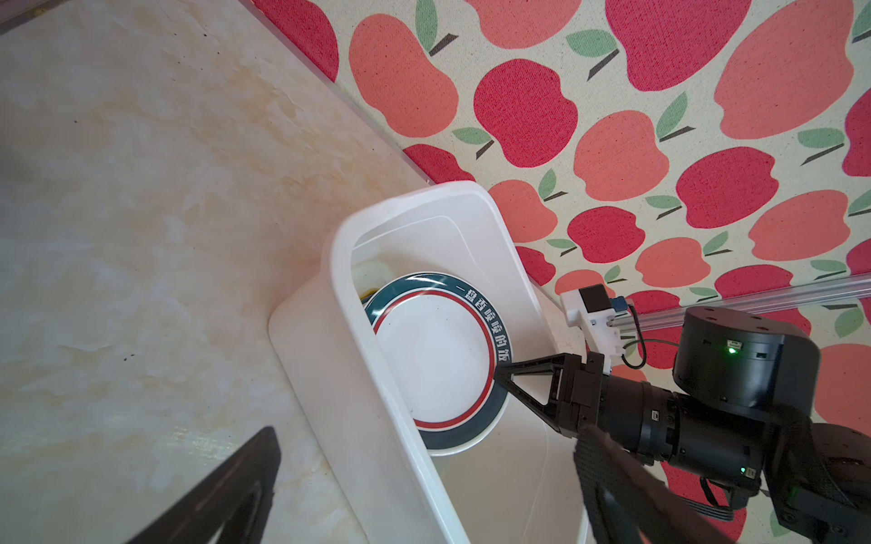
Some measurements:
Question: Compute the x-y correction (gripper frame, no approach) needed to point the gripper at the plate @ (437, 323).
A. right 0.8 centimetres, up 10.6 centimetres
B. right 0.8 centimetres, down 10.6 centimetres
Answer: B

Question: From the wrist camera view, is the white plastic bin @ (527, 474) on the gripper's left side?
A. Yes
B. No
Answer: B

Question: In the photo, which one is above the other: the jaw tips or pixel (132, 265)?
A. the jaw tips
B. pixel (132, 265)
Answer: B

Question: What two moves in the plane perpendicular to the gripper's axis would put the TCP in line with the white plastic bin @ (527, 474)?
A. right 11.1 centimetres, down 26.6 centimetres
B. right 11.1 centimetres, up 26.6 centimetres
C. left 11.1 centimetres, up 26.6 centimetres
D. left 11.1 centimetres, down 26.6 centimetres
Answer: A

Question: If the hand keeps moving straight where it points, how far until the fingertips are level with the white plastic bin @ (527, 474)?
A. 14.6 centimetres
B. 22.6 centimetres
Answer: A

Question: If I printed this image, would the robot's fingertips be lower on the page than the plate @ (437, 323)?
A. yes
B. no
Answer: A

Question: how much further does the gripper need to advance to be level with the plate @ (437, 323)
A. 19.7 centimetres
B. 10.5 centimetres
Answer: A

